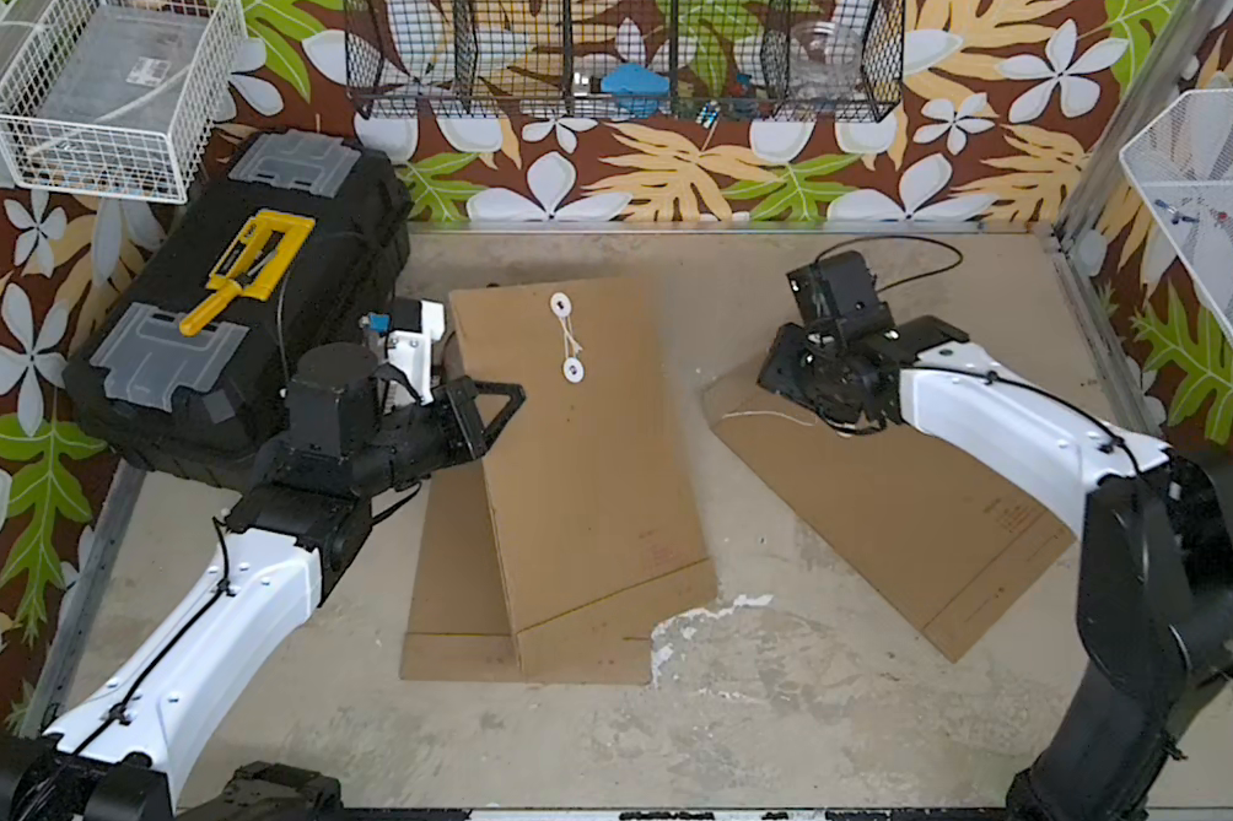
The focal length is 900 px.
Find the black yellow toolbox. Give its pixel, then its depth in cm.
(225, 365), 86.6 cm
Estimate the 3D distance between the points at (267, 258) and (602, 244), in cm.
44.1
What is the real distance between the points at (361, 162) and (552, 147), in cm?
24.8
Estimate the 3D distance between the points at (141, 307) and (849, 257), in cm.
68.9
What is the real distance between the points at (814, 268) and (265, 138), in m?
0.684
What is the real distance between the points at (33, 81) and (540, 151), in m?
0.569
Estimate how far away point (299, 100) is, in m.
1.109
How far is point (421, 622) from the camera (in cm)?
89.3
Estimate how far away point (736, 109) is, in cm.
96.1
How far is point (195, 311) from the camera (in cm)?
88.6
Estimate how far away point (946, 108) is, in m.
1.112
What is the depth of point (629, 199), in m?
1.242
